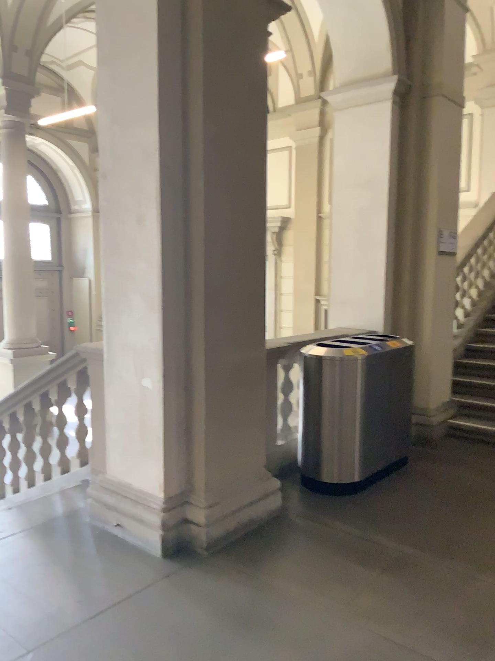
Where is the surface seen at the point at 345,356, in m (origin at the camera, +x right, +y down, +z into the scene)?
(0.67, 0.22, 3.69)

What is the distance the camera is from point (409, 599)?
2.59 meters

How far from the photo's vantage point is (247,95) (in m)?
3.17

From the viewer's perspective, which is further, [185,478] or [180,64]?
[185,478]

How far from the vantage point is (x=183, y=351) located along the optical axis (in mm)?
3111

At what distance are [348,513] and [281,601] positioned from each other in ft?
3.50

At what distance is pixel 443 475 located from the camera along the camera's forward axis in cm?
420

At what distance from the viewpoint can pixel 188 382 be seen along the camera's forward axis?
10.2ft

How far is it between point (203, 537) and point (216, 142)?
2194 millimetres

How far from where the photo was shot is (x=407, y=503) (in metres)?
3.68

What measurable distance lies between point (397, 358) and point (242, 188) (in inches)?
70.1

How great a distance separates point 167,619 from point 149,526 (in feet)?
2.24

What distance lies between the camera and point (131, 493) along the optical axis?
3.24 metres

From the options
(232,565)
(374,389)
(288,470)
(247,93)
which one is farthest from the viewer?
(288,470)

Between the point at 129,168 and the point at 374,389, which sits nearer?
the point at 129,168

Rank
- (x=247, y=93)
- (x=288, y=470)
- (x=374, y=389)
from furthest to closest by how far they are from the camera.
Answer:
(x=288, y=470) > (x=374, y=389) > (x=247, y=93)

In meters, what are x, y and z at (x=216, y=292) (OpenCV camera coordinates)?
(-0.17, -0.18, 3.14)

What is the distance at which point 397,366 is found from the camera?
4.09m

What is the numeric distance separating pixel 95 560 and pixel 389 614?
1.53m

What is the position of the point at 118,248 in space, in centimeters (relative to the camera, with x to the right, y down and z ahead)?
(-75, -44, 320)

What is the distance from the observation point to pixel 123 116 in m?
3.03

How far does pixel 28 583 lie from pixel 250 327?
176 cm
